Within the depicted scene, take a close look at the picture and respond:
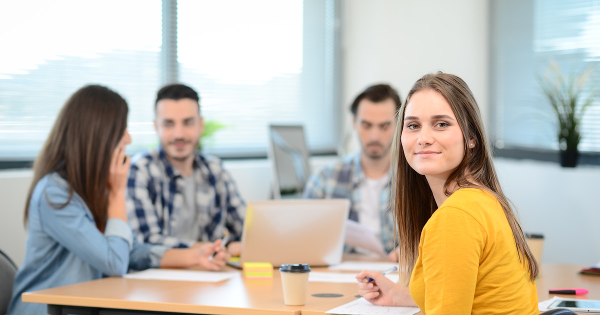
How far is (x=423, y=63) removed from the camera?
476 centimetres

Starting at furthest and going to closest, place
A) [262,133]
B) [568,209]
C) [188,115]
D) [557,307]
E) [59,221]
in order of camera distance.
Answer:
1. [262,133]
2. [568,209]
3. [188,115]
4. [59,221]
5. [557,307]

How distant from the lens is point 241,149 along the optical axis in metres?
4.56

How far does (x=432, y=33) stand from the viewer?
475 cm

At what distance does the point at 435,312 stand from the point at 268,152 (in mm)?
3137

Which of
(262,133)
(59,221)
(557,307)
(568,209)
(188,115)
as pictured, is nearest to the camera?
(557,307)

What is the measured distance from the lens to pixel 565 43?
3.97 metres

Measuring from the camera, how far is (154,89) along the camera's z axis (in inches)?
159

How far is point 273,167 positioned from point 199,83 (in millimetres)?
839

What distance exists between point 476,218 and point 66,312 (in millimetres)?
1299

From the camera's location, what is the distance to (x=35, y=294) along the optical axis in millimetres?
1930

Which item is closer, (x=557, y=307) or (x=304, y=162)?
(x=557, y=307)

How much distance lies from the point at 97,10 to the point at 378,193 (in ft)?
6.45

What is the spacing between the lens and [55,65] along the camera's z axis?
138 inches

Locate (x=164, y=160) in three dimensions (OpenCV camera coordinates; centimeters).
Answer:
(-65, 1, 298)

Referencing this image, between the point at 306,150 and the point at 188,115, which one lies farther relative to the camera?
the point at 306,150

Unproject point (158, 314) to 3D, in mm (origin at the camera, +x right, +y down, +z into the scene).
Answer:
(-409, 456, 1812)

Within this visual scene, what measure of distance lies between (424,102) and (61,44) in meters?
2.67

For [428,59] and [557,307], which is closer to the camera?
[557,307]

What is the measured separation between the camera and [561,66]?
397 cm

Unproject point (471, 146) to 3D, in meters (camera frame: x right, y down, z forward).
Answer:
(0.40, -0.03, 1.47)

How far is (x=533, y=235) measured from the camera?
7.71ft

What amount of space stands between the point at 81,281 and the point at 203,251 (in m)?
0.45
